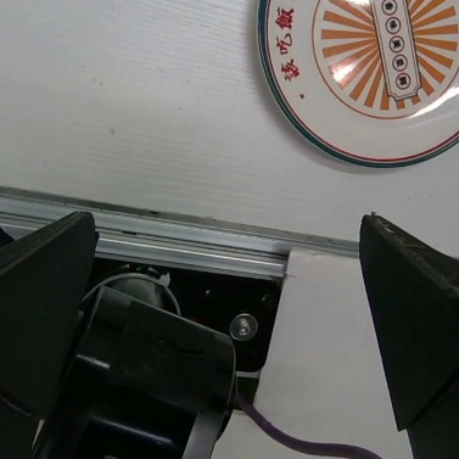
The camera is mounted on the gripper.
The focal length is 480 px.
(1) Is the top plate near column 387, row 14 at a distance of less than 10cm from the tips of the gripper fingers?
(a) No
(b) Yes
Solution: a
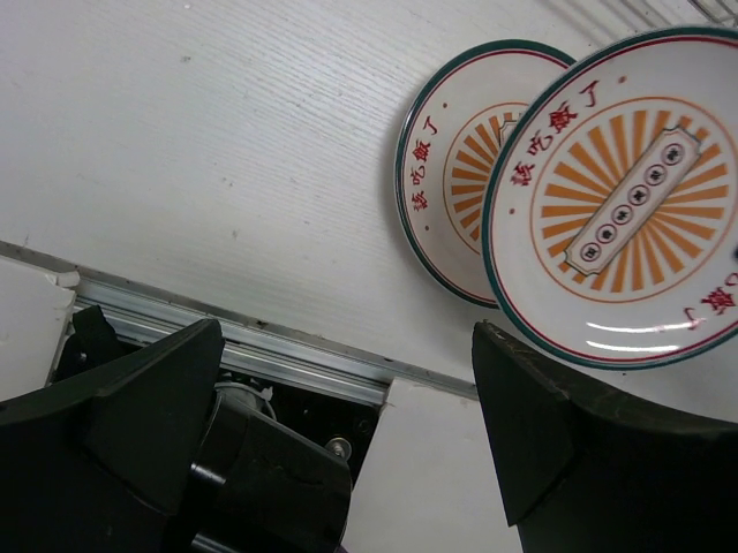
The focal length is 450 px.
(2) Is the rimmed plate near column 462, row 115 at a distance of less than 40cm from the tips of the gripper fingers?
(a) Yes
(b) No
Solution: a
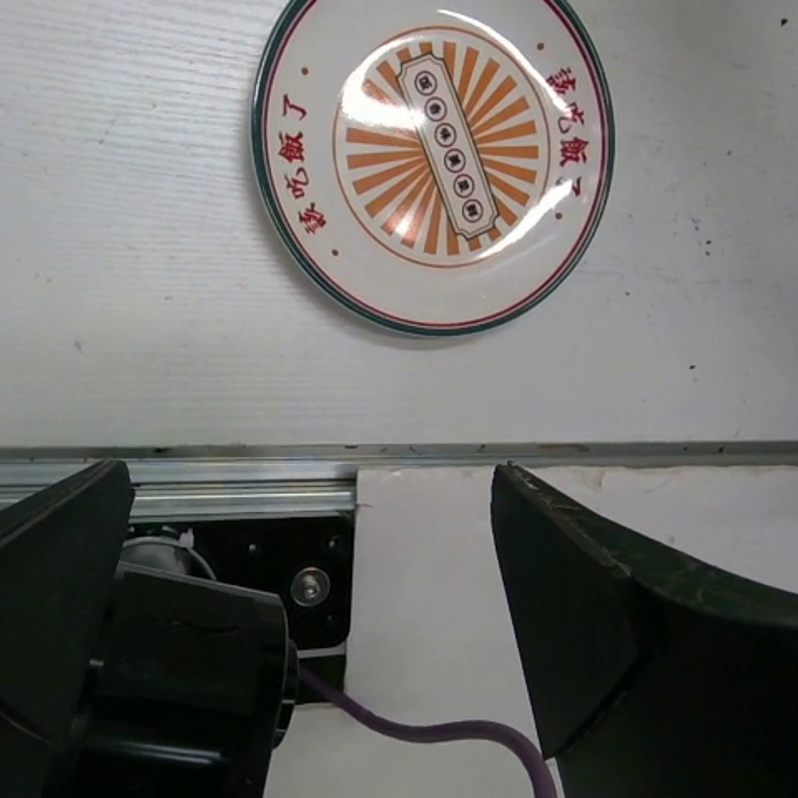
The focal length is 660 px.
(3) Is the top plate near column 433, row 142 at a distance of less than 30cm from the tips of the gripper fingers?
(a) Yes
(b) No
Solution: a
